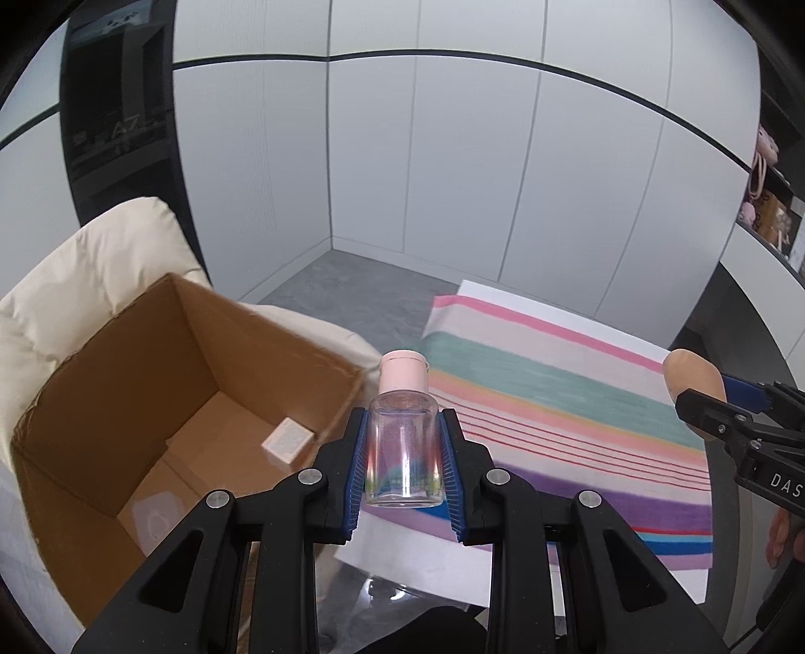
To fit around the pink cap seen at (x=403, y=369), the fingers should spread 19 mm.
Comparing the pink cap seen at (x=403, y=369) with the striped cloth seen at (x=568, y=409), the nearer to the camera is the pink cap.
